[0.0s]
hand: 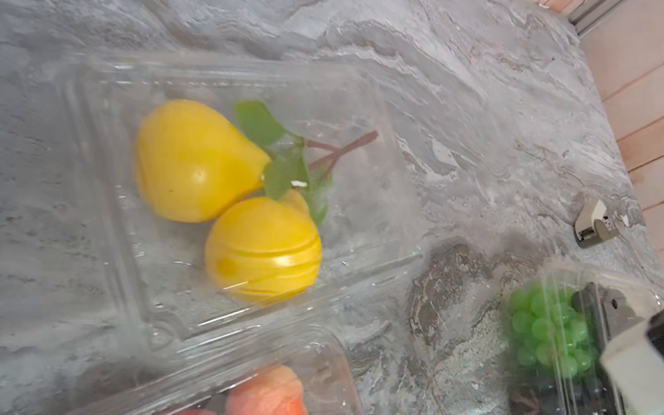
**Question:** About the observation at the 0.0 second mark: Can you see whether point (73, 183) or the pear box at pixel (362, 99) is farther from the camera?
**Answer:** the pear box at pixel (362, 99)

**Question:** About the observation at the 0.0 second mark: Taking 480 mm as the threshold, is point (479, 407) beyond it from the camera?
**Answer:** no

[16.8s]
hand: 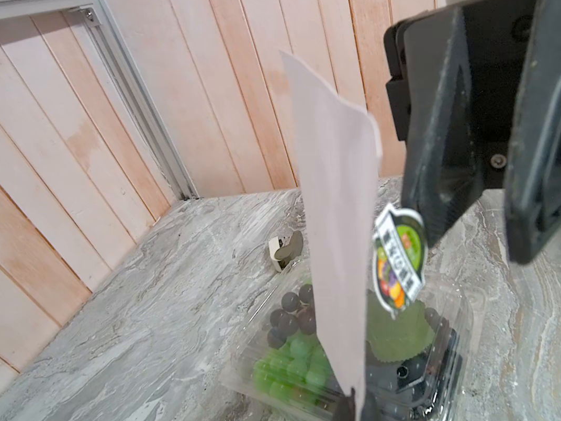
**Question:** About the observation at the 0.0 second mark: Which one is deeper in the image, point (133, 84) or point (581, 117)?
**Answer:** The more distant is point (581, 117).

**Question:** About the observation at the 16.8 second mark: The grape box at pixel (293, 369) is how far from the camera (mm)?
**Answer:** 312 mm, roughly.

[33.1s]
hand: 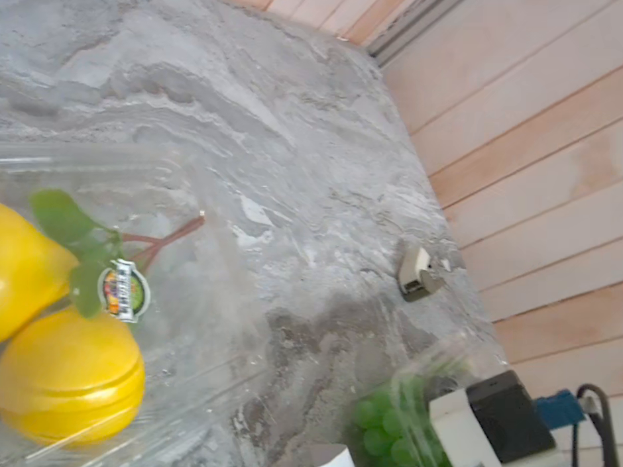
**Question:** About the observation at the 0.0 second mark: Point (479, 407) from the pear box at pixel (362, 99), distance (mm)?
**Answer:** Estimated: 256 mm.

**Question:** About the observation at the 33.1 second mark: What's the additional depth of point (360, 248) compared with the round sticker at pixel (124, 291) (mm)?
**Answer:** Approximately 314 mm.

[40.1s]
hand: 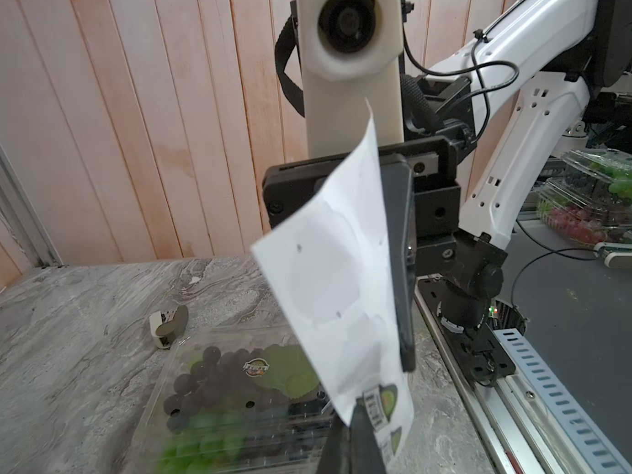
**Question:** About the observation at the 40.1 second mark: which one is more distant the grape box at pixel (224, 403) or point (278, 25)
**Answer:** I think point (278, 25).

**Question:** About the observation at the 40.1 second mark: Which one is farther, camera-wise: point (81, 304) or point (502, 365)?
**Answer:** Point (81, 304) is further away.

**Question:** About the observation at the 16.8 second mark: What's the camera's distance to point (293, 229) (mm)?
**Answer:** Depth: 576 mm.

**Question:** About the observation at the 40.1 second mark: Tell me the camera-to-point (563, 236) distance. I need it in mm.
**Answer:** Approximately 625 mm.

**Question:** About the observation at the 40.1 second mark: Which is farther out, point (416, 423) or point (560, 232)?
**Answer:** It's point (560, 232).

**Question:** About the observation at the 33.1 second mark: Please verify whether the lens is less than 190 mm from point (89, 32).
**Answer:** no

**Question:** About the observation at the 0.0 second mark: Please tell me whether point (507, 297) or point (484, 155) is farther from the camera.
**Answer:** Probably point (484, 155).

